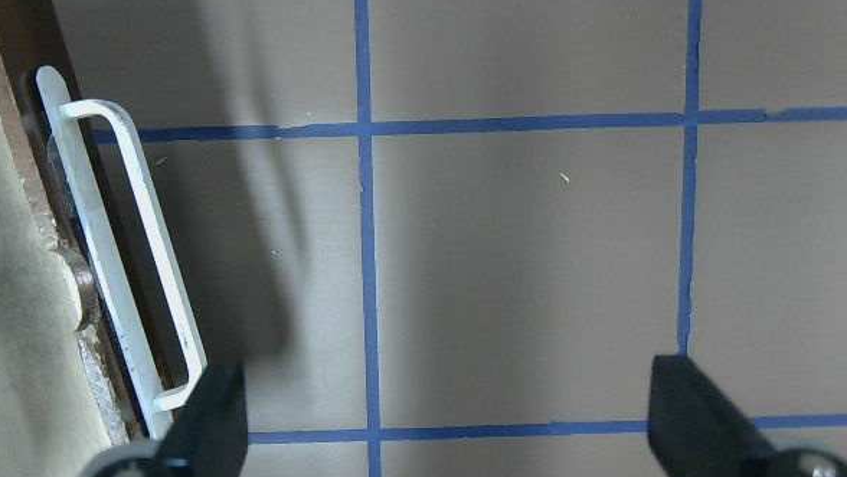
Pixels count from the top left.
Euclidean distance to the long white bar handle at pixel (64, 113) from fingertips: 26.8 centimeters
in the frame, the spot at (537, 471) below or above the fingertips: below
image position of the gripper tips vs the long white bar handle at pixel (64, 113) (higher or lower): lower
